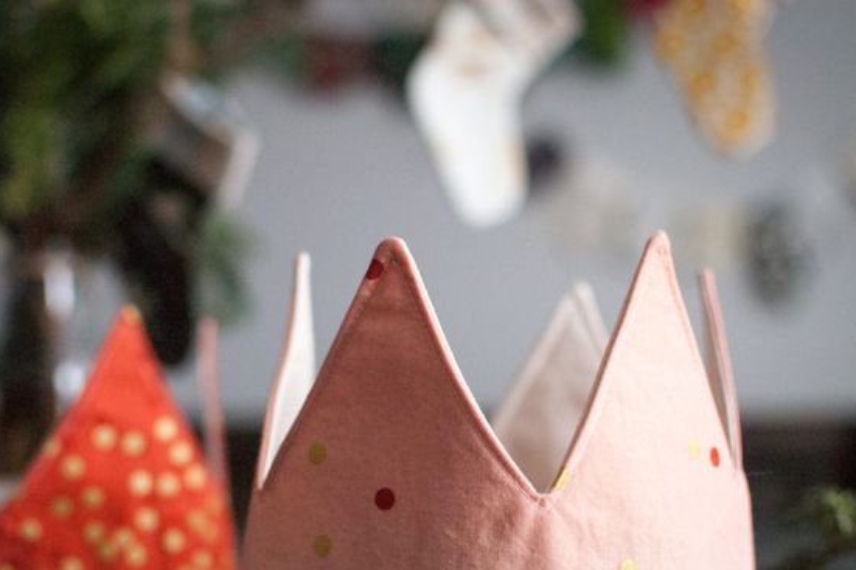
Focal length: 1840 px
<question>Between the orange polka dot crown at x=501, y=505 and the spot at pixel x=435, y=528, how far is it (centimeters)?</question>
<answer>Roughly 2.3 cm.</answer>
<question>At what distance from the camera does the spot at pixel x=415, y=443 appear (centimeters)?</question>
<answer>Its depth is about 60.5 cm.</answer>
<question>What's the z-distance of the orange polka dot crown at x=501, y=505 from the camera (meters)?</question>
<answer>About 0.600 m.</answer>
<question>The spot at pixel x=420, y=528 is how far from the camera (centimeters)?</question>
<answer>60.1 cm.</answer>
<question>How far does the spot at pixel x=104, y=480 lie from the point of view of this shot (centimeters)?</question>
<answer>Around 72.1 cm.</answer>
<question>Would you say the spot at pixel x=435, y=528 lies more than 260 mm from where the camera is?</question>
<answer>Yes.</answer>
